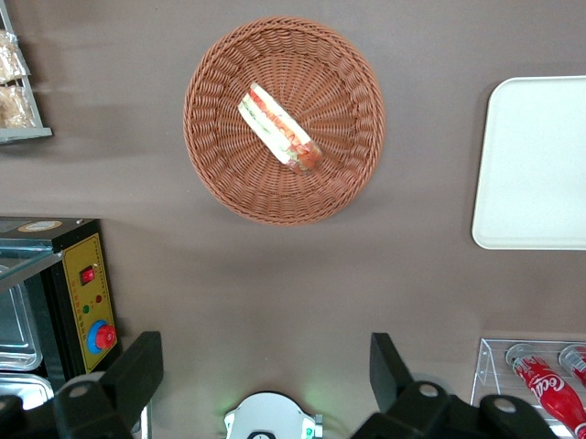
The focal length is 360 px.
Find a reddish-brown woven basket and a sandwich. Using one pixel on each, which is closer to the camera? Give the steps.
Reddish-brown woven basket: at (220, 165), depth ≈ 56.9 cm
Sandwich: at (279, 127), depth ≈ 46.7 cm
Depths: 46.7 < 56.9
Closer to the camera: sandwich
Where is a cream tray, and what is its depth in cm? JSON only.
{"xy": [536, 165], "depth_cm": 54.7}
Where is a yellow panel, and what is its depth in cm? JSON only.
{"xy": [87, 306], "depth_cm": 59.3}
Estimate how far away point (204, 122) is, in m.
0.55
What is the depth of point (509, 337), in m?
0.64
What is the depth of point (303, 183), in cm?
57.6
